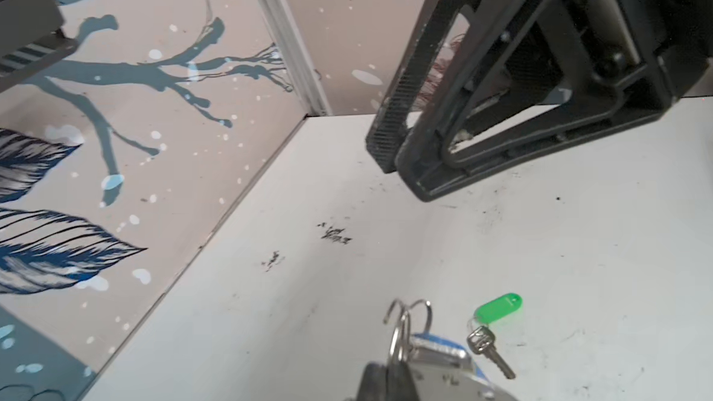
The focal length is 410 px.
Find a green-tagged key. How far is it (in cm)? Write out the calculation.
Position in the image: (508, 302)
Edge pixels: (476, 319), (521, 297)
Apparent span = √((521 − 476)² + (319 − 297)²) = 50 px
True span ≈ 5.0 cm
Distance = focal length × true span / apparent span = 410 × 5.0 / 50 = 41.0 cm
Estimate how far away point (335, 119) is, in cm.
82.2
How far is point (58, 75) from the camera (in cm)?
50.7
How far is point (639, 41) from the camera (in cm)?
11.4
